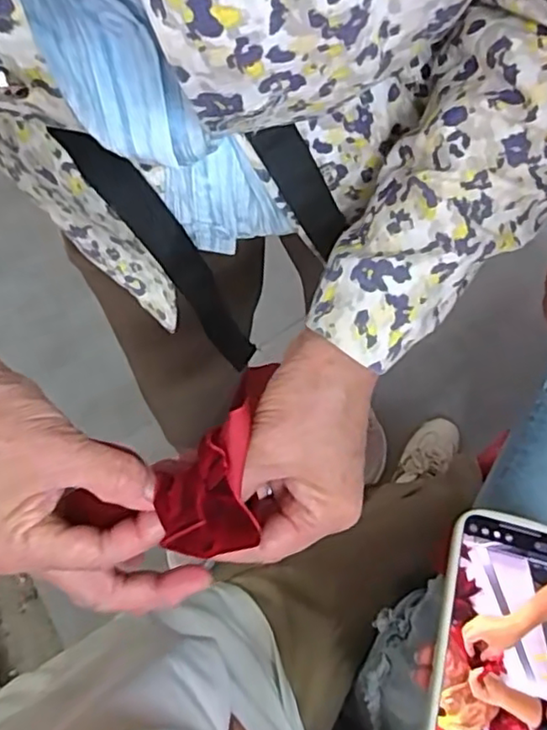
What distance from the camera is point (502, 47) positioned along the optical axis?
0.263m

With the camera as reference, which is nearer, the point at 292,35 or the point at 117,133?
the point at 292,35

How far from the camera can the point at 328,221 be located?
37.0 centimetres

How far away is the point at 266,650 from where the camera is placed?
55.2 centimetres

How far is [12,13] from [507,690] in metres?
0.403

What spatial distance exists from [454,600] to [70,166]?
0.346m

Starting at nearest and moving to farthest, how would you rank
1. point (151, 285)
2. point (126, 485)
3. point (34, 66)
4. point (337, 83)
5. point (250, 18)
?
point (250, 18), point (34, 66), point (337, 83), point (126, 485), point (151, 285)

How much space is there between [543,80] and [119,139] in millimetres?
179

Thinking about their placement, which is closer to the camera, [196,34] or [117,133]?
[196,34]

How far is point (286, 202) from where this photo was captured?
347mm

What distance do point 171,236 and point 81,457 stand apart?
0.487 ft

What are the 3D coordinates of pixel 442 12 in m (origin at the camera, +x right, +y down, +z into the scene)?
(0.066, -0.137, 0.234)

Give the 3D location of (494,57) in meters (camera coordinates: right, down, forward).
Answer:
(0.098, -0.136, 0.265)

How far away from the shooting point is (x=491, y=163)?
27.8cm

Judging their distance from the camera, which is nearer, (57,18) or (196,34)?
(196,34)

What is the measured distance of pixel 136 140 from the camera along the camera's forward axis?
0.838 ft

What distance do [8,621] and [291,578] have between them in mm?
849

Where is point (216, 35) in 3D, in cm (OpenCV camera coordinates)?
(-1.7, -10.3, 19.5)

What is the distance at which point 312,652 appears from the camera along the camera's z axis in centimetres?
56.6

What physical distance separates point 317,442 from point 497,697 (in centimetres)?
21.0

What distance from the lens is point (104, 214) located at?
38.4cm

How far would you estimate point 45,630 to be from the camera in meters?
1.212

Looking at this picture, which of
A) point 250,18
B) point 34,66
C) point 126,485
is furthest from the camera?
point 126,485
